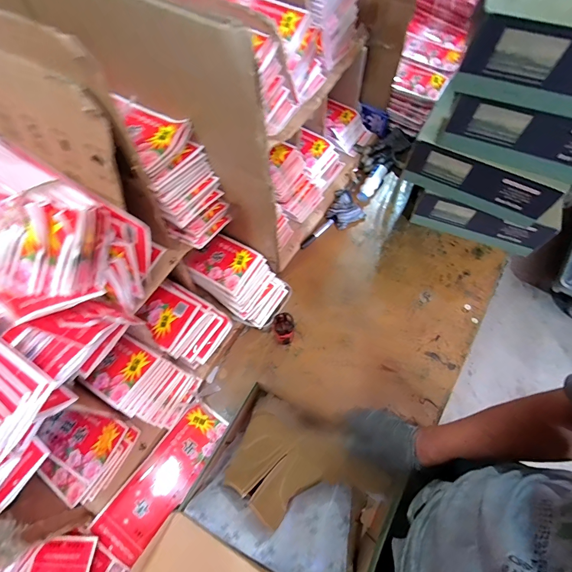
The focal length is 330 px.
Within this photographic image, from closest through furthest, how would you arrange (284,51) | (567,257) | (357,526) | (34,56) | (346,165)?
(34,56), (357,526), (284,51), (346,165), (567,257)

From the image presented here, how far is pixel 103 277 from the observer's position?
50.1cm

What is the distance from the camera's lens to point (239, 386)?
776 millimetres

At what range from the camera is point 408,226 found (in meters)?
0.975

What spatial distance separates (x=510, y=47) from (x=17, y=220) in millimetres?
755

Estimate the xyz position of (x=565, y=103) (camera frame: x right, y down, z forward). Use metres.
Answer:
(0.473, -0.310, 0.562)

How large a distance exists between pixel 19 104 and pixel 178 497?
71.7 centimetres

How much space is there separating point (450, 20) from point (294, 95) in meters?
0.750

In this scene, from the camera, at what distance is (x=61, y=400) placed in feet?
1.633

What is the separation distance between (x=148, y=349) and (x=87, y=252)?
318 millimetres

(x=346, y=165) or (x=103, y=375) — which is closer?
(x=103, y=375)

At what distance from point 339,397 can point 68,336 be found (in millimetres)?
556

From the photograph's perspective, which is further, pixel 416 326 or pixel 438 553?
pixel 416 326

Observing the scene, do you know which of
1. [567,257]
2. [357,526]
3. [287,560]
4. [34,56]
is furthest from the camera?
[567,257]

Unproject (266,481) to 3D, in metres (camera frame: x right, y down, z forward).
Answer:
(-0.034, 0.349, 0.593)

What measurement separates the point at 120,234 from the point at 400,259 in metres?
0.688

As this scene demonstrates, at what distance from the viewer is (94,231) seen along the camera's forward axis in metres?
0.436

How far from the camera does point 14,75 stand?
1.308 feet

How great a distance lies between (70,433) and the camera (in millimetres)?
677

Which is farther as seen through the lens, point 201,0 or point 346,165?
point 346,165

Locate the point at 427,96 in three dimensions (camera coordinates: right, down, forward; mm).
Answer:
(419, -560, 981)

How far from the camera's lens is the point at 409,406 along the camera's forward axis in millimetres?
753

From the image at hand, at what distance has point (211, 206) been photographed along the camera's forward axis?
68.7 centimetres
